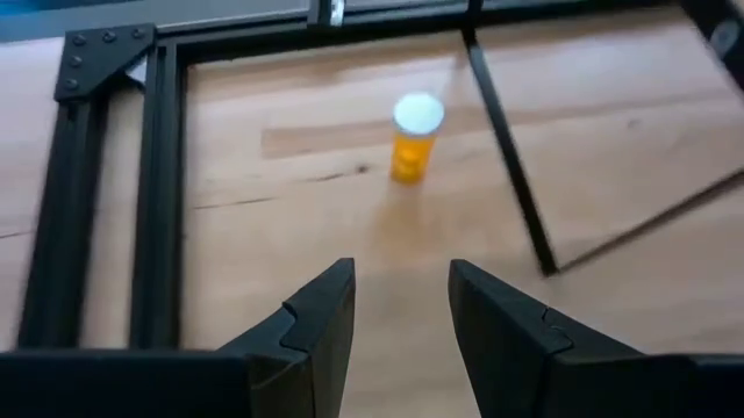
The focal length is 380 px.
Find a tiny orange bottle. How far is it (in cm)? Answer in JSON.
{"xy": [420, 109], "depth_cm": 19.6}
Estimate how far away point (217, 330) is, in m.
0.218
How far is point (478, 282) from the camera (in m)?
0.088
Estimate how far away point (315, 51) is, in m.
0.295
